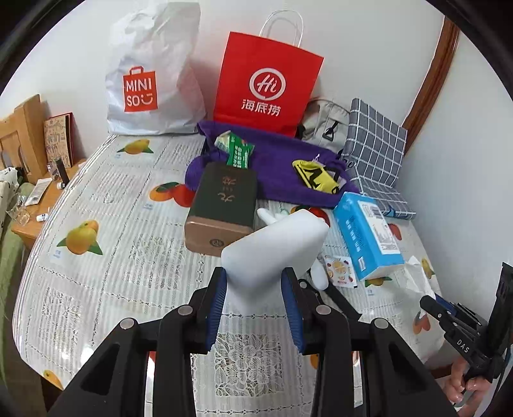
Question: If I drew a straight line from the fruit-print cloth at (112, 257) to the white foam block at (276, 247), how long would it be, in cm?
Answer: 22.4 centimetres.

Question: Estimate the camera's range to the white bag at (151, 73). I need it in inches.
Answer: 10.2 inches.

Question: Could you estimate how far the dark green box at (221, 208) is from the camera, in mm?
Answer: 230 millimetres.

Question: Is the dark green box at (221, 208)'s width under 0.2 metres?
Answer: Yes.

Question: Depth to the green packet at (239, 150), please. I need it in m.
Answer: 0.376 metres.

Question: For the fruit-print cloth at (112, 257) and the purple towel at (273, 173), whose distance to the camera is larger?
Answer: The purple towel.

